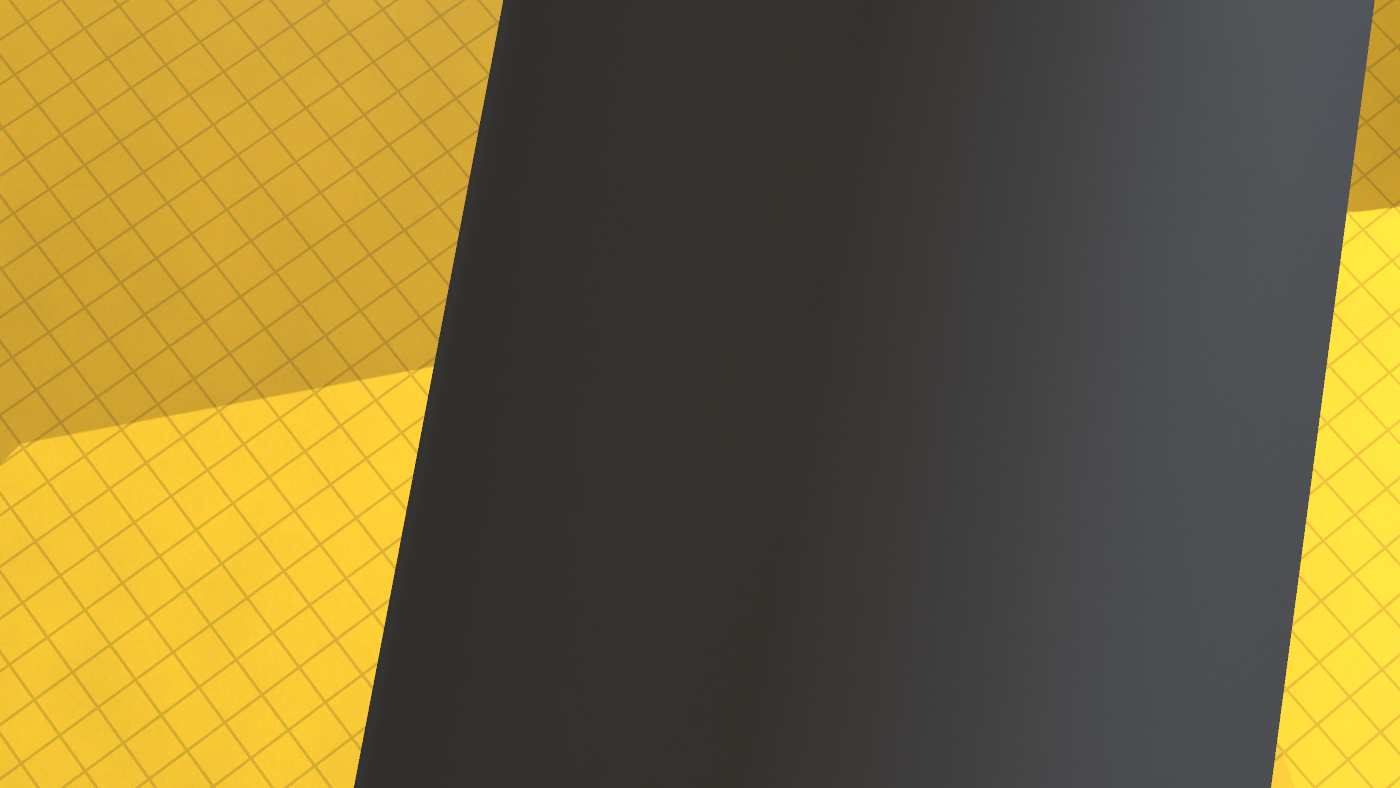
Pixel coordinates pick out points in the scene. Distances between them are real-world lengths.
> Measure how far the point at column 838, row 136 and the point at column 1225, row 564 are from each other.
0.037 m
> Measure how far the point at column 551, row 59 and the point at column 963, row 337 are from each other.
0.036 m
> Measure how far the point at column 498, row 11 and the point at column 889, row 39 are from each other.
0.385 m
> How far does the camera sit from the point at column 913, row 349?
0.140 m
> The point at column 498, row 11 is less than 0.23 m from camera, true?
no
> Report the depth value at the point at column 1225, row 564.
0.148 m
